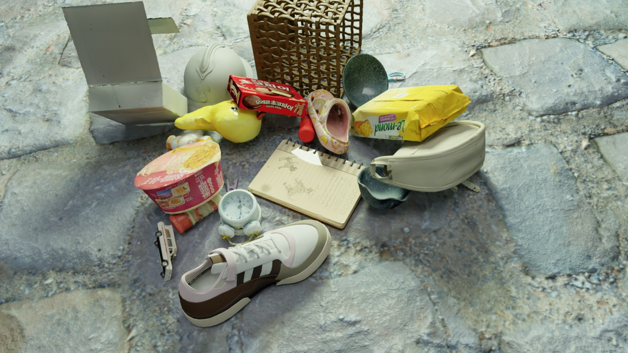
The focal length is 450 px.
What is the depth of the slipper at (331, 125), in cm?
101.0
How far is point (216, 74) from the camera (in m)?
1.07
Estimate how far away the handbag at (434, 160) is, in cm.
90.9
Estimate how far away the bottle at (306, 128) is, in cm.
104.2
